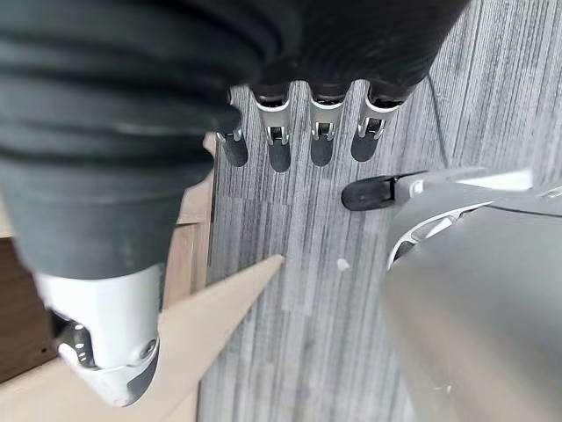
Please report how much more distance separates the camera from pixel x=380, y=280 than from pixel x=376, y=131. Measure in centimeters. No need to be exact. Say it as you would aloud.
Forty-five centimetres.
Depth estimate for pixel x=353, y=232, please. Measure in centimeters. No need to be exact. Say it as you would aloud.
Sixty-one centimetres.
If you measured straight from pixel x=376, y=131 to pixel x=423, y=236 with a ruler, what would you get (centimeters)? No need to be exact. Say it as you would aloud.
Eight centimetres.
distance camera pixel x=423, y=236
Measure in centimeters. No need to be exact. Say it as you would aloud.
Nineteen centimetres.
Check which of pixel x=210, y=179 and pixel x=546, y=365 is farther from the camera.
Pixel x=210, y=179.
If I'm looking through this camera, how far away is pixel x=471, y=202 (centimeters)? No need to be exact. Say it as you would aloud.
Eighteen centimetres.
